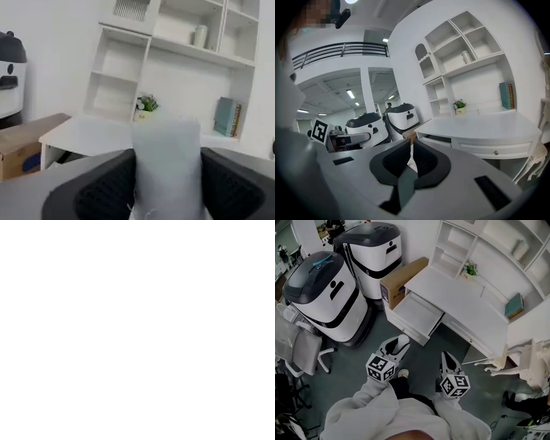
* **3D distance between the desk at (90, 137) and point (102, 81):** 0.518 meters.
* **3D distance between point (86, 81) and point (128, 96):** 0.342 meters.
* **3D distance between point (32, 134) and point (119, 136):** 0.385 meters.
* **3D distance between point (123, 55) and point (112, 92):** 0.261 meters.
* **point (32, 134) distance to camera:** 0.694 meters.
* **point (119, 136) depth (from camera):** 0.732 meters.
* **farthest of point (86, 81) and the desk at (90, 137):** Point (86, 81).
